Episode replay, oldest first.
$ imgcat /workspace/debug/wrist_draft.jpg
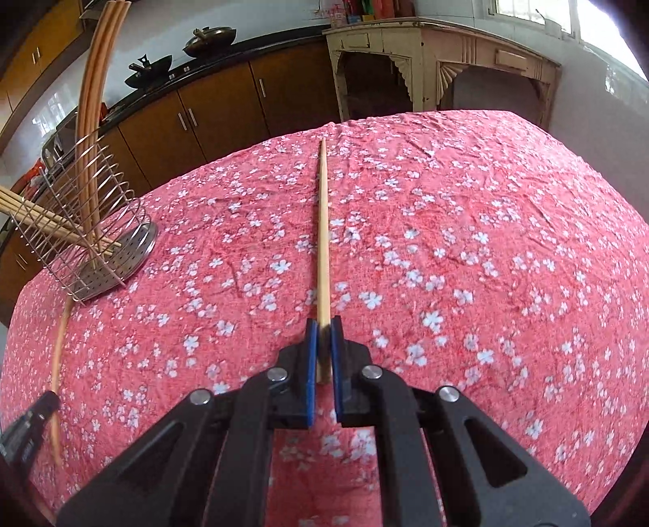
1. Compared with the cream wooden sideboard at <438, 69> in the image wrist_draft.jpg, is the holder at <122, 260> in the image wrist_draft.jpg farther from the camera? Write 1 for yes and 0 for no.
0
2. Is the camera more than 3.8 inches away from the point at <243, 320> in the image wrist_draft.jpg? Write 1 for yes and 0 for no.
1
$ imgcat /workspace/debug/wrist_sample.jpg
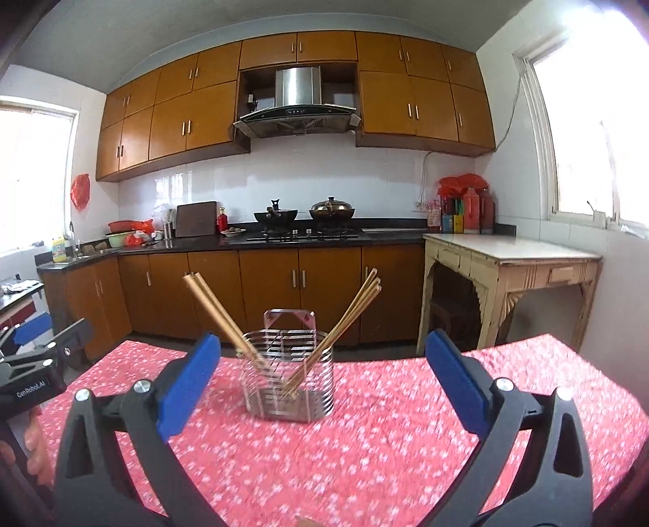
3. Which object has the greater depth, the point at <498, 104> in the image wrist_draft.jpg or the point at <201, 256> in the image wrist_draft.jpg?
the point at <498, 104> in the image wrist_draft.jpg
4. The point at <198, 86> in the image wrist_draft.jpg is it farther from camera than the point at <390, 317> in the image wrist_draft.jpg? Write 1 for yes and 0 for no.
1
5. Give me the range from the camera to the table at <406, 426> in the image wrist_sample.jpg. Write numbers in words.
twelve inches
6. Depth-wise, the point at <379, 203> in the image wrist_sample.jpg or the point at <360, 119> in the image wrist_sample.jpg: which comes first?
the point at <360, 119> in the image wrist_sample.jpg
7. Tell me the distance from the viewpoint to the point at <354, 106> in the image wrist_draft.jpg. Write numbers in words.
thirty-six inches
